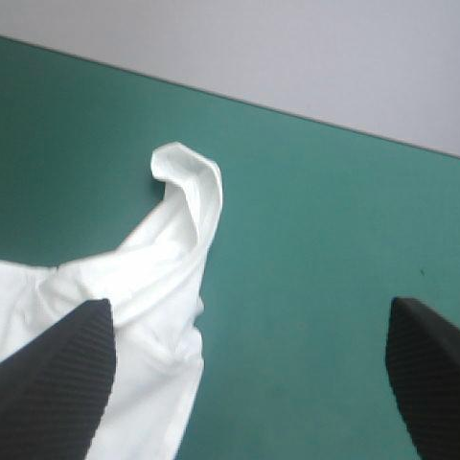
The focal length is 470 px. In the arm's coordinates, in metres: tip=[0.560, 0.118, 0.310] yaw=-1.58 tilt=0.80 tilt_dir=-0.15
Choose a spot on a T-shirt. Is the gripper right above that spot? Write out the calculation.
T-shirt: pixel (177, 241)
Spot straight below the gripper: (195, 386)
Error right in the image ≈ -0.020 m
Error up in the image ≈ 0.093 m
Image right, in the arm's axes = (cos(yaw), sin(yaw)) = (cos(-1.58), sin(-1.58)) = (-0.009, -1.000)
Image up, in the arm's axes = (-sin(yaw), cos(yaw)) = (1.000, -0.009)
Move = error right × image right + error up × image up = -0.020 × (-0.009, -1.000) + 0.093 × (1.000, -0.009) = (0.093, 0.019) m
Goal = tip + move = (0.560, 0.118) + (0.093, 0.019) = (0.653, 0.137) m
Length of the move = √(0.093² + 0.019²) = 0.095 m
Lined up (within 0.02 m)? 0.095 ≥ 0.02, so no
